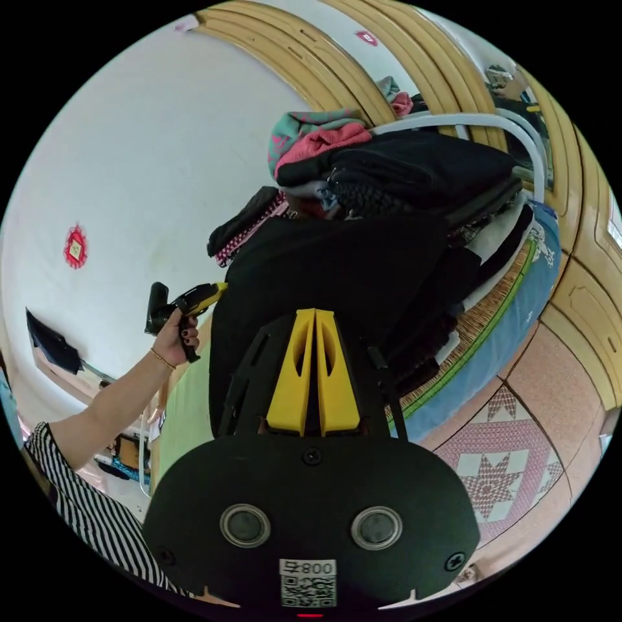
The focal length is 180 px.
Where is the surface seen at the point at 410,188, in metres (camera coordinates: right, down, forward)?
(0.132, -0.177, 0.194)

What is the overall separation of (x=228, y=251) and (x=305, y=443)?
610mm

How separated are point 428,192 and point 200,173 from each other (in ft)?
3.336

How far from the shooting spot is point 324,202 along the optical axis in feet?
1.922

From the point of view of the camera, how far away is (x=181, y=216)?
0.725 metres

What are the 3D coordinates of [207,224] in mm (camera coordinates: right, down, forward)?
(-579, -498, 810)

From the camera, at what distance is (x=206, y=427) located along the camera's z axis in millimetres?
595

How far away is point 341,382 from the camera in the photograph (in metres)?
0.074

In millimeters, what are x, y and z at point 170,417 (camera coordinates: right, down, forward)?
(-956, 664, 874)

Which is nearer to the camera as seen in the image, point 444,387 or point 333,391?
point 333,391

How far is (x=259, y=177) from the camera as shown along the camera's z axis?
0.757 meters

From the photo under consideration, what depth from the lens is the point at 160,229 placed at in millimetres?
709

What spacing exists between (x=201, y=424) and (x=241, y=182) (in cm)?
117.2

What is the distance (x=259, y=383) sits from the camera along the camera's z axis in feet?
0.236

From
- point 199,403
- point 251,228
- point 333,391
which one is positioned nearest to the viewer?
point 333,391

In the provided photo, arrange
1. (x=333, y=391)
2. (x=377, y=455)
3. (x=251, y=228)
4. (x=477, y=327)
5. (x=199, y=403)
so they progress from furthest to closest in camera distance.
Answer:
1. (x=199, y=403)
2. (x=251, y=228)
3. (x=477, y=327)
4. (x=333, y=391)
5. (x=377, y=455)

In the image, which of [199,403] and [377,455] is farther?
[199,403]

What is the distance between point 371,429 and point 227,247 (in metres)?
0.613

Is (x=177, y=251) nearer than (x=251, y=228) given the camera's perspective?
No

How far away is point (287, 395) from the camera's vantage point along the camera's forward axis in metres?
0.068

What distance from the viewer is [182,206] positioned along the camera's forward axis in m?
0.695

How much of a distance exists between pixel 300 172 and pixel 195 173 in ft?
1.914

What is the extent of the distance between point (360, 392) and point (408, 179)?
283 mm
